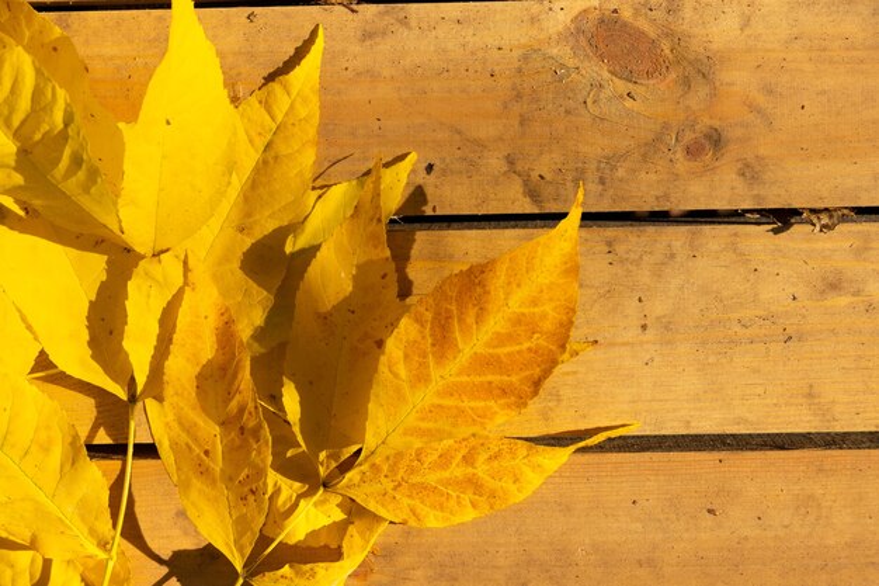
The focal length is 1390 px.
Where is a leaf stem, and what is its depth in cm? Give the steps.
Location: (280, 536)
Opposite edges: (236, 585), (322, 486)
Size in the image = √((322 − 236)² + (585 − 486)²) = 131 px
Real size ≈ 4.6 cm
Distance from the camera = focal length × real size ÷ size in the image = 1390 × 4.6 ÷ 131 = 48.8 cm
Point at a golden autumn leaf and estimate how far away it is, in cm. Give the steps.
Location: (267, 189)
Opposite edges: (242, 335), (315, 28)
Size in the image = √((315 − 242)² + (335 − 28)²) = 316 px
Real size ≈ 10.8 cm
Distance from the camera = focal length × real size ÷ size in the image = 1390 × 10.8 ÷ 316 = 47.5 cm
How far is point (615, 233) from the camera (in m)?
0.56
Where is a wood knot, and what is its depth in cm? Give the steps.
Location: (622, 47)
Opposite edges: (575, 17), (667, 75)
Size in the image = √((667 − 575)² + (75 − 17)²) = 109 px
Real size ≈ 4.4 cm
Distance from the camera = focal length × real size ÷ size in the image = 1390 × 4.4 ÷ 109 = 56.1 cm
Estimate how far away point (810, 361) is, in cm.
55.2
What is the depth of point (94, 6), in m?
0.56
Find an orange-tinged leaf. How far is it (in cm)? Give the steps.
Location: (340, 332)
Opposite edges: (323, 472), (377, 163)
Size in the image = √((377 − 323)² + (472 − 163)²) = 314 px
Real size ≈ 10.5 cm
Distance from the camera = focal length × real size ÷ size in the image = 1390 × 10.5 ÷ 314 = 46.5 cm
